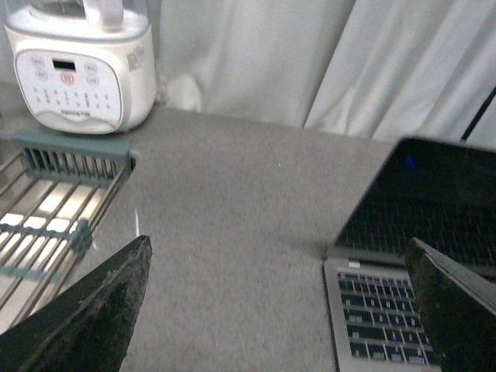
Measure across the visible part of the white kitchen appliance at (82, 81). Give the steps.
Actual span ≈ 17.8 cm
Edges: (77, 16), (86, 133)
Apparent span = √((86 - 77)² + (133 - 16)²) = 117 px
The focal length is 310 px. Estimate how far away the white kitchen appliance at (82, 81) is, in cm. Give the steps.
Distance from the camera = focal length × actual span / apparent span = 310 × 17.8 / 117 = 47.2 cm
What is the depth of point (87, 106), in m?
0.49
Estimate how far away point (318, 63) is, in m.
0.59
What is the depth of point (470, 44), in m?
0.56
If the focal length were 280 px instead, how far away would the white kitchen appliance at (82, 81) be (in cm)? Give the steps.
Distance from the camera = focal length × actual span / apparent span = 280 × 17.8 / 117 = 42.6 cm
